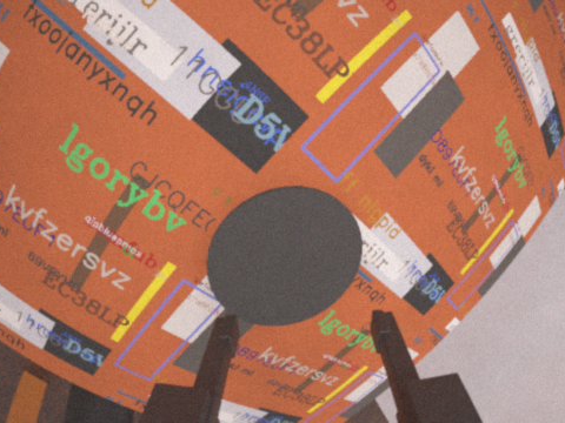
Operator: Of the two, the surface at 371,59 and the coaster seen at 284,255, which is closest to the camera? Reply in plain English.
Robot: The surface at 371,59 is in front.
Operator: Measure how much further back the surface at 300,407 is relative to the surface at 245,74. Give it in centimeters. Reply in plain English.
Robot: The surface at 300,407 is farther by 10.9cm.
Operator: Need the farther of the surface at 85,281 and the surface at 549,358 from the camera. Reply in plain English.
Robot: The more distant is the surface at 549,358.
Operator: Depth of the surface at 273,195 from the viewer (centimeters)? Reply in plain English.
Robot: It's 15.2cm away.
